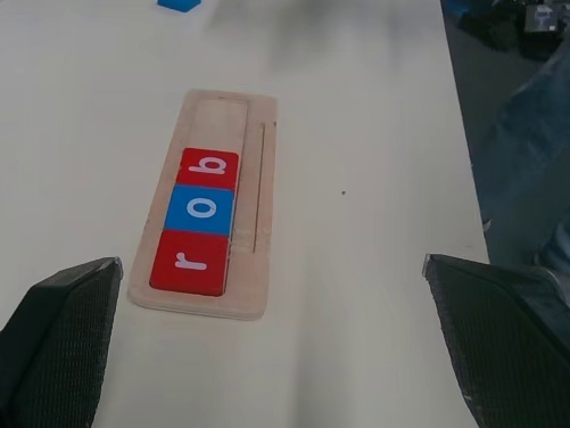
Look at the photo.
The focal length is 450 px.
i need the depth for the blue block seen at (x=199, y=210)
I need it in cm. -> The camera is 23.7 centimeters from the blue block seen at (x=199, y=210).
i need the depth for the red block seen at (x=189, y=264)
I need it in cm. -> The camera is 21.5 centimeters from the red block seen at (x=189, y=264).
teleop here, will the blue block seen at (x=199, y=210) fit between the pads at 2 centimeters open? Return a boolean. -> False
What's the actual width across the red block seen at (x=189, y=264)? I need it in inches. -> My estimate is 1.4 inches.
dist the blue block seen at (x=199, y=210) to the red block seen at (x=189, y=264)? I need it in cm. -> Roughly 3.5 centimeters in a straight line.
